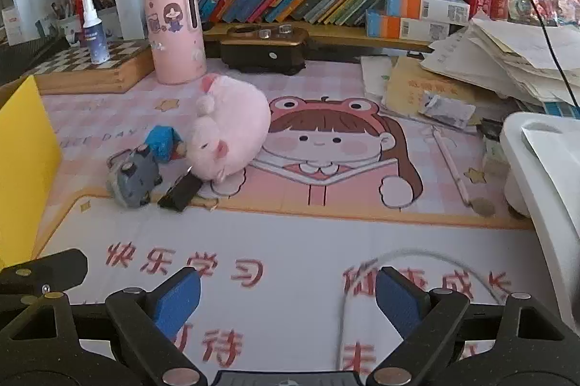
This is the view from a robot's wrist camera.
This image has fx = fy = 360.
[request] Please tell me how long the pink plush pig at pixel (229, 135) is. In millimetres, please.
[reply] 101 millimetres
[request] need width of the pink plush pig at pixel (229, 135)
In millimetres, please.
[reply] 68 millimetres
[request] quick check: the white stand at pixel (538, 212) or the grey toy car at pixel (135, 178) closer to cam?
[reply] the white stand
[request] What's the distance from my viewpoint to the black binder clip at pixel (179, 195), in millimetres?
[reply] 308 millimetres
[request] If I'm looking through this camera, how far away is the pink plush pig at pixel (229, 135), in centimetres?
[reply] 30.8 centimetres
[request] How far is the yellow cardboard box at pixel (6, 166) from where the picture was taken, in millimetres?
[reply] 248 millimetres
